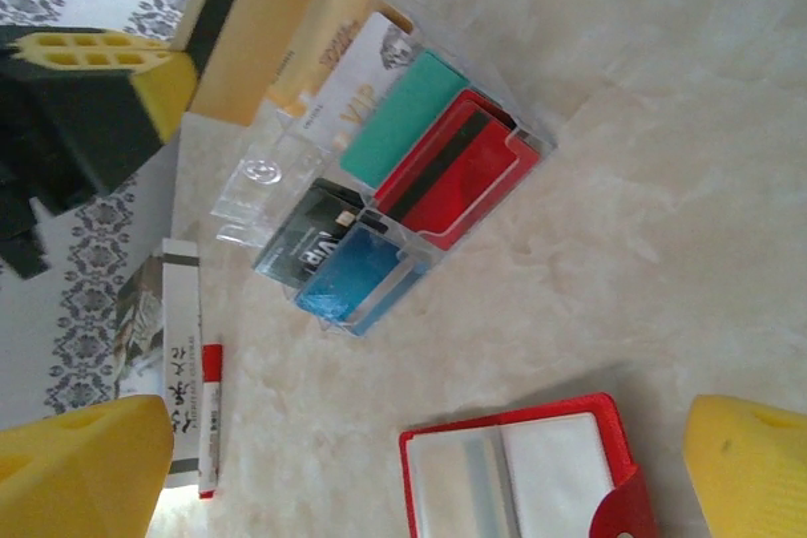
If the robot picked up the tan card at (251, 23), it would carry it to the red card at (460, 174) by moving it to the right in the frame.
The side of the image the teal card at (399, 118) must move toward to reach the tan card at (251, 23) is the left.
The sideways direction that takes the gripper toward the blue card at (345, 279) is left.
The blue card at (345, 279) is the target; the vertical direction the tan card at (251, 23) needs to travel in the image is down.
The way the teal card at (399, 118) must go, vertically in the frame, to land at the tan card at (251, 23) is up.
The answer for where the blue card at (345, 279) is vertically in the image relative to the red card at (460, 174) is down.
